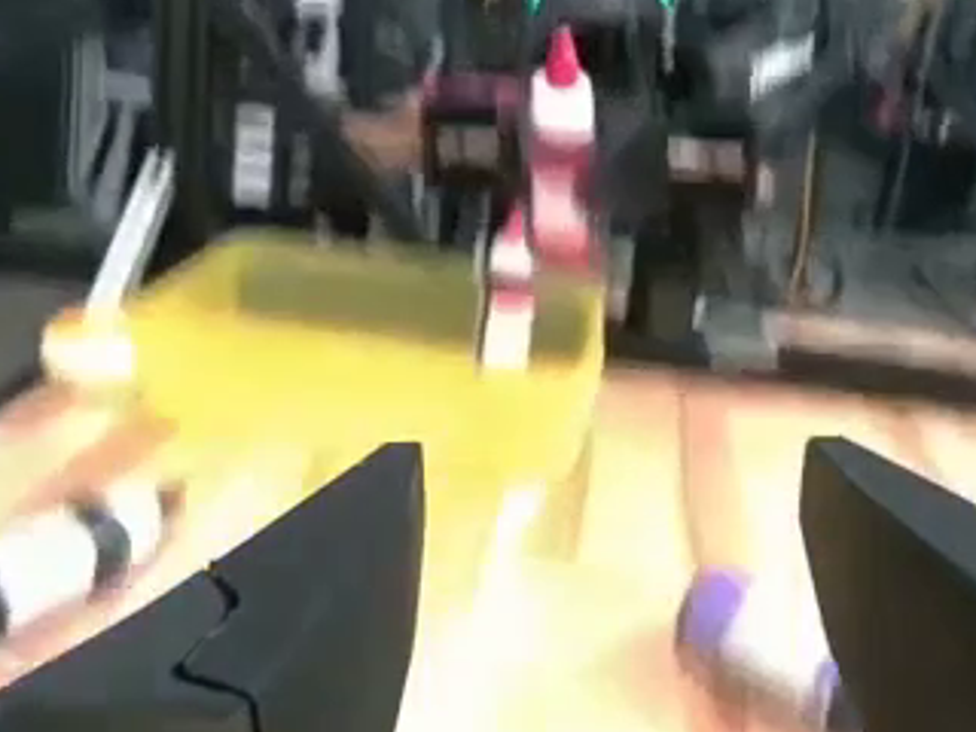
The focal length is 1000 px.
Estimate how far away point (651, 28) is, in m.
0.54
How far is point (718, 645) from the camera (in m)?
0.38
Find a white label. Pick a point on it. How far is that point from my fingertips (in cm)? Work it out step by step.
Where the fingertips would meet: at (640, 493), depth ≈ 10.9 cm
White label: at (41, 556), depth ≈ 36.4 cm
Ahead = object depth - fingertip depth = 36.4 - 10.9 = 25.5 cm
Right of the fingertips ≈ -19.6 cm
Down from the fingertips ≈ 6.7 cm
Straight-line distance = sqrt(ahead^2 + right^2 + down^2) = sqrt(25.5^2 + (-19.6)^2 + 6.7^2) = 32.9 cm
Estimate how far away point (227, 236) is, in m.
0.74
